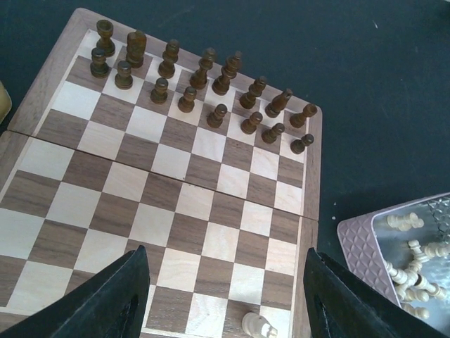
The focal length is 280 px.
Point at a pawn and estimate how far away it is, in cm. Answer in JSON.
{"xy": [124, 79], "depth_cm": 24.7}
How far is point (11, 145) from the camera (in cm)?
20.8
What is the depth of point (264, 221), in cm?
26.2
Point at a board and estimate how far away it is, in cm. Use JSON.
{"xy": [141, 156], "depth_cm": 24.0}
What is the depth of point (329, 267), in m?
0.077
